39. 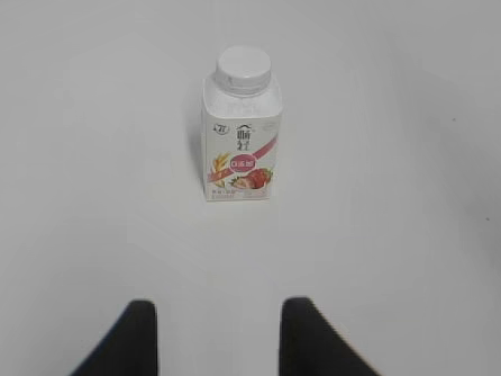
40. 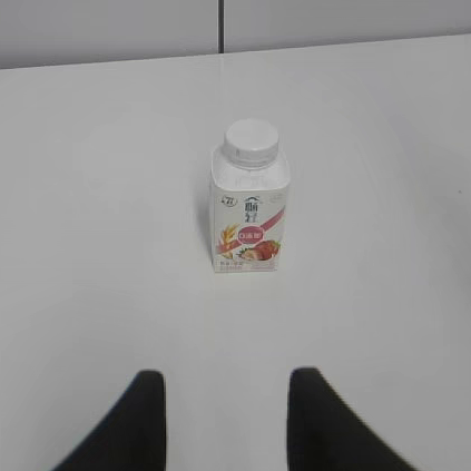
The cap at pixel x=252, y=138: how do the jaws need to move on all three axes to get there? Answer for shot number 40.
Right by 1 inch, up by 1 inch, forward by 11 inches

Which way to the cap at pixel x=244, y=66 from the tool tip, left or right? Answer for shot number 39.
Right

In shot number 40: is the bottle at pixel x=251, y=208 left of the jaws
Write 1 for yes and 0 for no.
0

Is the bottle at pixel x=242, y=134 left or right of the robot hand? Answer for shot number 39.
Right

